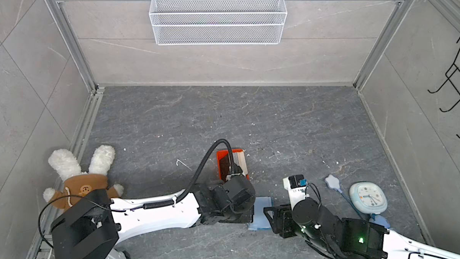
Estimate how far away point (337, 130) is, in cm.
108.5
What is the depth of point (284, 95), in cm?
120.1
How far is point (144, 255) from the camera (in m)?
0.802
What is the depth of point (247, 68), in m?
1.206
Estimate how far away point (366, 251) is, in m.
0.526
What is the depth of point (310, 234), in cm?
58.7
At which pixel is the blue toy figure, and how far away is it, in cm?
(332, 182), 93.1 cm
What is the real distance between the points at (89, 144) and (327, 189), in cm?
85.8
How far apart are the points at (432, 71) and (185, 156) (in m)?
0.852
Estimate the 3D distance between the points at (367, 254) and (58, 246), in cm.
54.5
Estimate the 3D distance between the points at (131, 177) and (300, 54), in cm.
81.2
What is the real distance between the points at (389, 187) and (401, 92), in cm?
33.6
